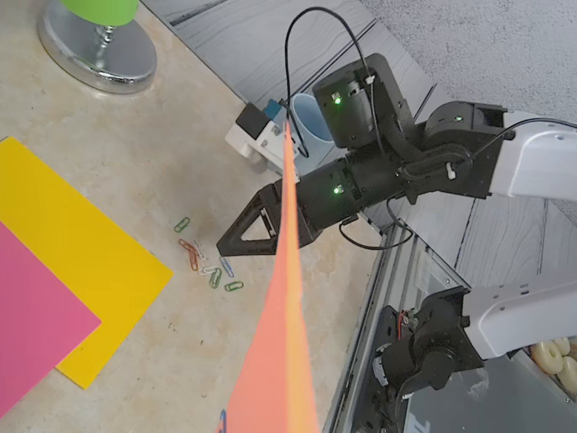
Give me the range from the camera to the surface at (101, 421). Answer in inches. Close to 14.0 inches.
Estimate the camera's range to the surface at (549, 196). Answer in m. 0.376 metres.
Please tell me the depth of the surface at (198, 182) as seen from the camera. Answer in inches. The depth is 22.1 inches.
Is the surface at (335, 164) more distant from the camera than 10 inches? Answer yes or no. yes
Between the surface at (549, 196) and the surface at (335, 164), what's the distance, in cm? roughly 18.0 centimetres
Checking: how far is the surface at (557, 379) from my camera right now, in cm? 88.2 centimetres from the camera.
